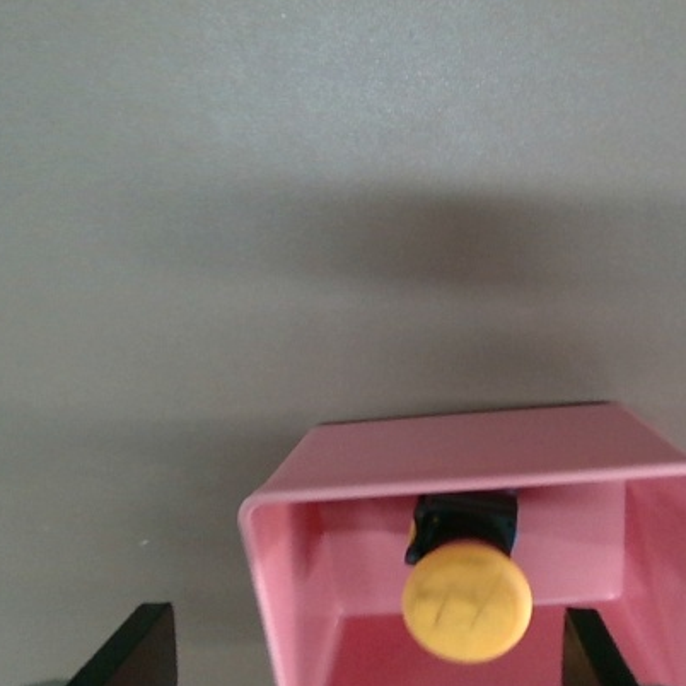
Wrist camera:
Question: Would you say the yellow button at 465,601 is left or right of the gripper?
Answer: Hmm, right.

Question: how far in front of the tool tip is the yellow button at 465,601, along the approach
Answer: The yellow button at 465,601: 2.9 centimetres.

